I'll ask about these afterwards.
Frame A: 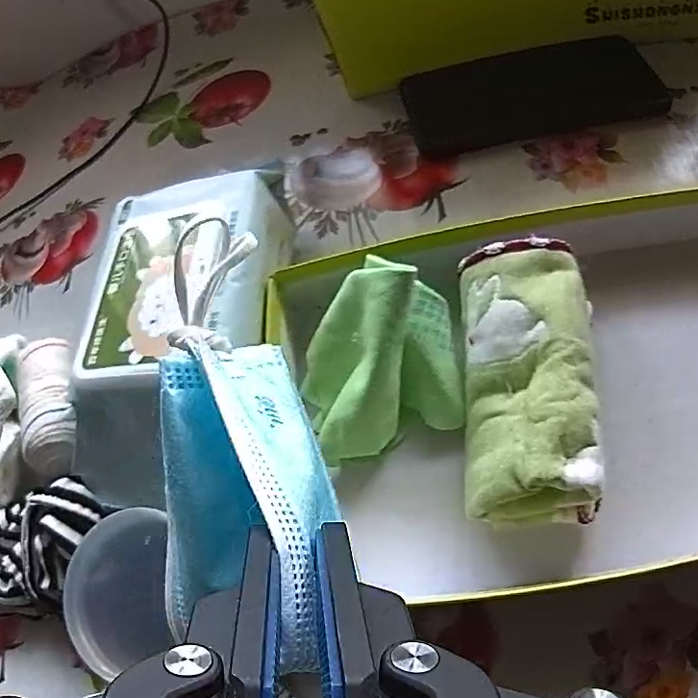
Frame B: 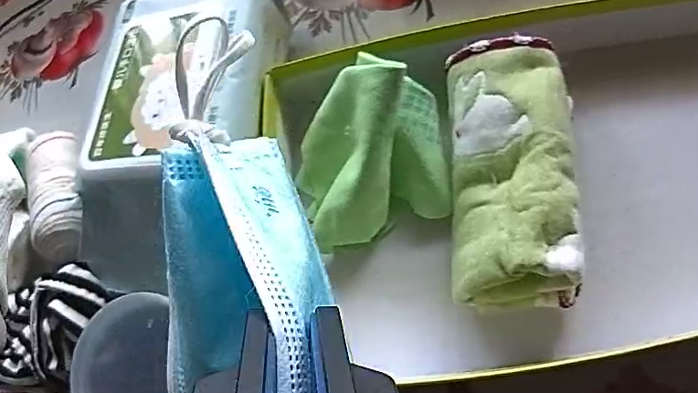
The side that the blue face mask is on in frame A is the left.
